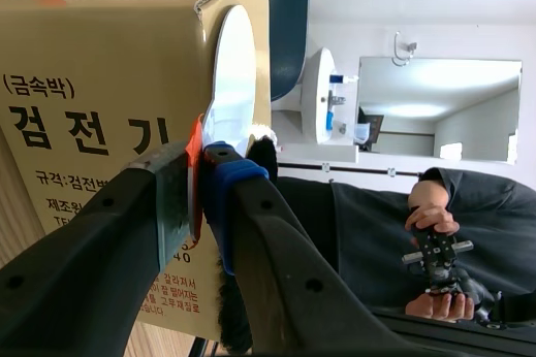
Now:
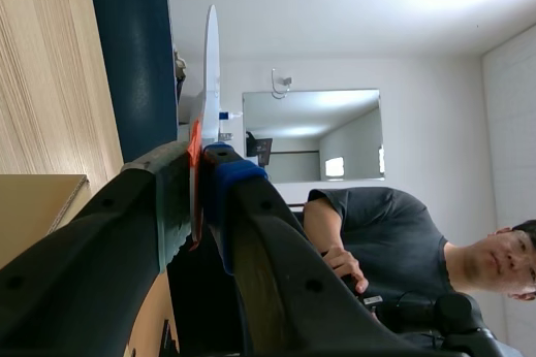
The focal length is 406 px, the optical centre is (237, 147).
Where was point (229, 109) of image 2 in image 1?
[344, 73]
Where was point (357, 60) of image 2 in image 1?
[499, 32]
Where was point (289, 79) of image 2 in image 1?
[414, 45]
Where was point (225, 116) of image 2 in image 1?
[339, 79]
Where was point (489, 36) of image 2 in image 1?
out of view
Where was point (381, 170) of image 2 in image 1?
[510, 158]
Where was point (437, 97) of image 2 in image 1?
out of view
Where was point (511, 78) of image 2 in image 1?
out of view
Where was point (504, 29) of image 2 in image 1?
out of view
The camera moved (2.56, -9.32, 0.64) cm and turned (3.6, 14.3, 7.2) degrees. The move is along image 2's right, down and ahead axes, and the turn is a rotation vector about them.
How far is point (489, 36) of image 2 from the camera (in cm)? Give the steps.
Same point in image 1: out of view, so can't triangulate
Depth by eye ≈ 239.1 cm
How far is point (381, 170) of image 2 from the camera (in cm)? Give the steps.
Same point in image 1: (510, 158)
Lens distortion: small
With the camera's turn undone = (510, 158) rotated by (-3.6, -14.3, -7.2) degrees = (383, 156)
Shift in y = 156 − 170 = -14 px
Pixels from centre = 156 − 147 = 9 px
Depth = (focal length × move down − pixels from centre × move ahead) / shift = (406 × (-9.32) − 9 × 0.64) / (-14) = (-3783.92 − 5.76) / (-14) = -3789.68 / (-14) = 270.7 cm
